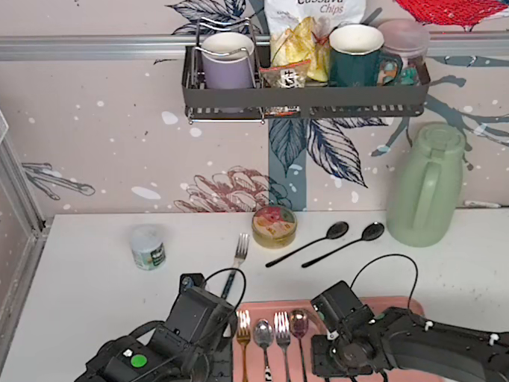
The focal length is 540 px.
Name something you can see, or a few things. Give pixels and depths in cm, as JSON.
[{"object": "yellow round tin", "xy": [274, 227], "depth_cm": 117.0}, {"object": "black spoon near tin", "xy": [339, 228], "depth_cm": 120.3}, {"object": "green plastic jug", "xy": [423, 199], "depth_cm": 102.2}]
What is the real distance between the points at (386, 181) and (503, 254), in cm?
29.7
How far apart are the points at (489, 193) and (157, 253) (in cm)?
76.5
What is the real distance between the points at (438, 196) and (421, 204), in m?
0.038
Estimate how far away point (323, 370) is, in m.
0.877
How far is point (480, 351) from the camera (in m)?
0.575
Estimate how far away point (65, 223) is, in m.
1.245
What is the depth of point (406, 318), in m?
0.712
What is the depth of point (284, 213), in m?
1.207
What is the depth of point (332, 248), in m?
1.175
